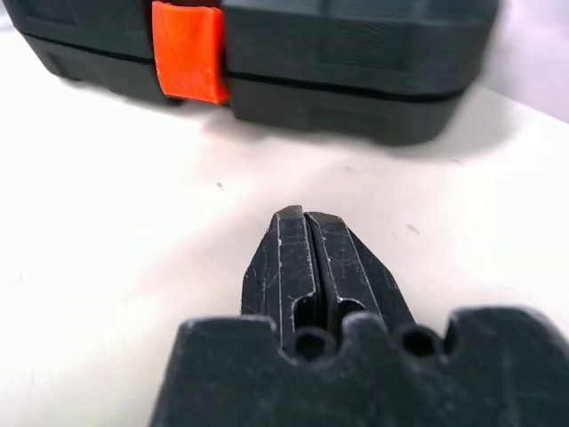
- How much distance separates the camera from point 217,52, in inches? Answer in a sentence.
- Relative to the camera, point 217,52 sits at a depth of 4.8 inches.
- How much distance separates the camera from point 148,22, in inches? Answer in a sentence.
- Relative to the camera, point 148,22 sits at a depth of 5.1 inches.
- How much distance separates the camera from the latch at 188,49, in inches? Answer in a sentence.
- Relative to the camera, the latch at 188,49 sits at a depth of 4.8 inches.
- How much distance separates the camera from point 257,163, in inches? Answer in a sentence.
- Relative to the camera, point 257,163 sits at a depth of 5.6 inches.
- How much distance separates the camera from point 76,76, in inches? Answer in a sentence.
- Relative to the camera, point 76,76 sits at a depth of 7.0 inches.
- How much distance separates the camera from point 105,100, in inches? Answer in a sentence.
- Relative to the camera, point 105,100 sits at a depth of 6.9 inches.
